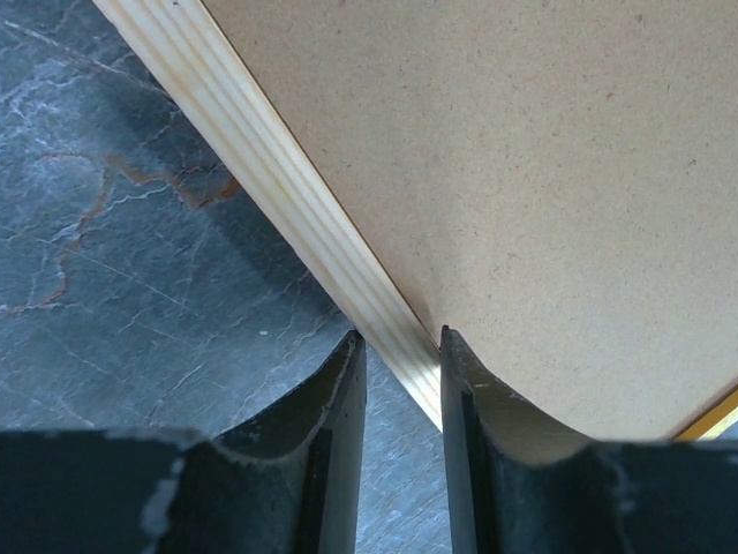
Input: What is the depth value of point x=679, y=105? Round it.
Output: The camera is 15 cm from point x=679, y=105.
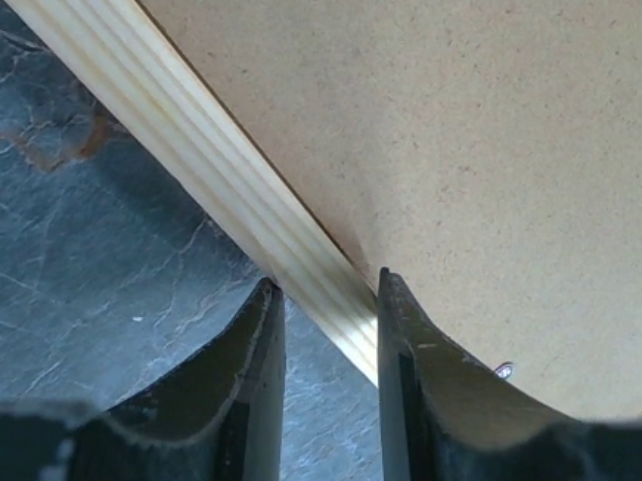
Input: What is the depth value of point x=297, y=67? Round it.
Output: The camera is 13 cm from point x=297, y=67.
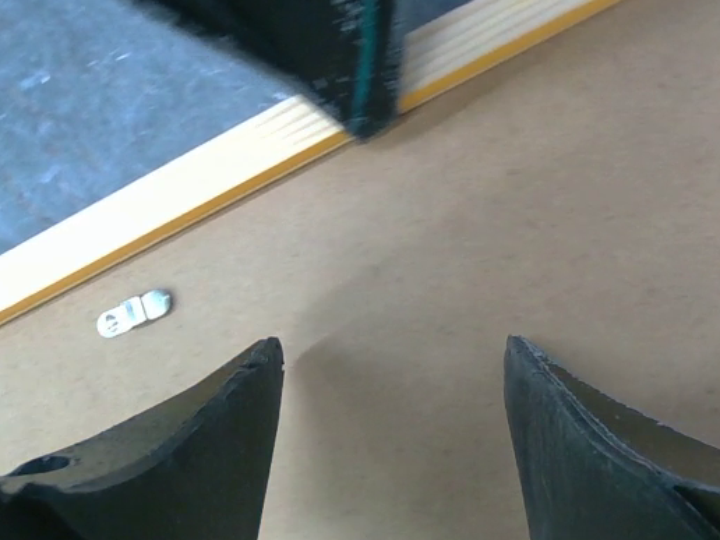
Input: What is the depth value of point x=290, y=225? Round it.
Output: The camera is 17 cm from point x=290, y=225.
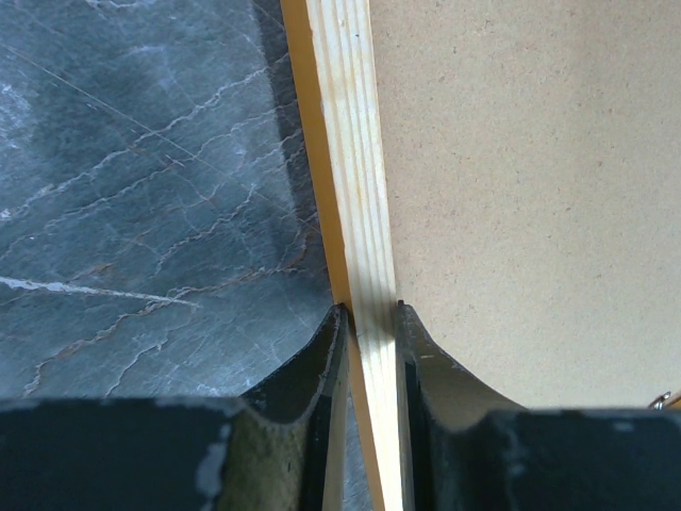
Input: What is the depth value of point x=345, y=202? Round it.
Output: The camera is 13 cm from point x=345, y=202.
